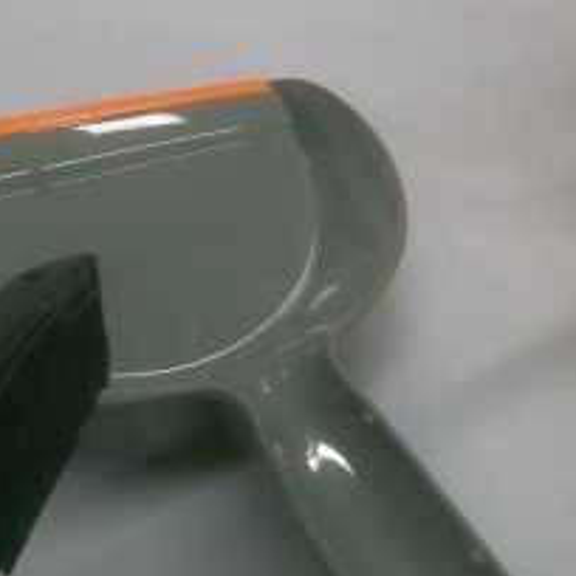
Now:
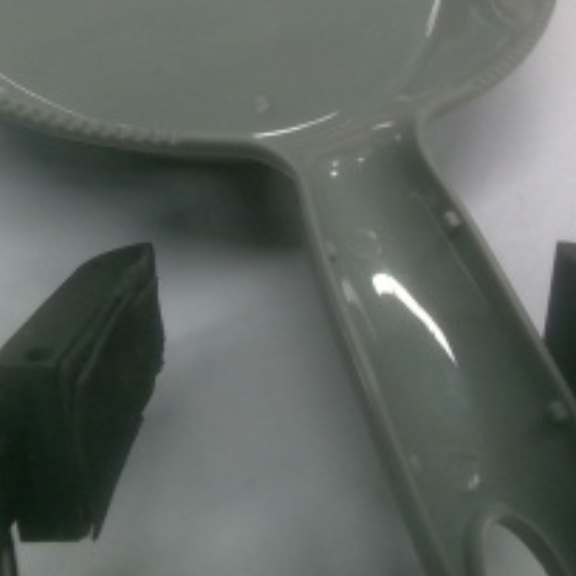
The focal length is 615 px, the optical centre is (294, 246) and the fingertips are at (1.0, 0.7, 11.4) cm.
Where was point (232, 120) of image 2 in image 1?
[174, 354]
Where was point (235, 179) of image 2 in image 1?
[183, 407]
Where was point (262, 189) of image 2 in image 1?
[207, 413]
